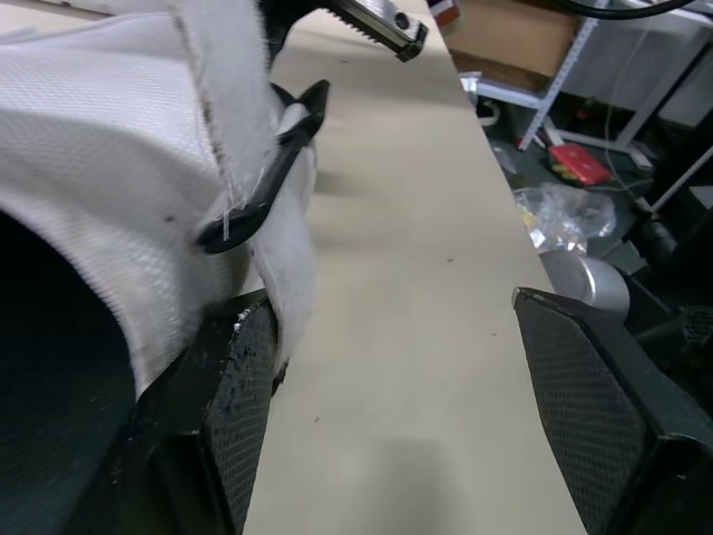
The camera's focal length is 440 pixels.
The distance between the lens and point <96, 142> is 7.5 cm.
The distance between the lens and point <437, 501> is 14.5 cm.
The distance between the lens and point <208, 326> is 7.6 cm.
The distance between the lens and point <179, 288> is 7.7 cm.
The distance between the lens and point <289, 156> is 9.4 cm.
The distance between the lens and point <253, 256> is 8.3 cm.
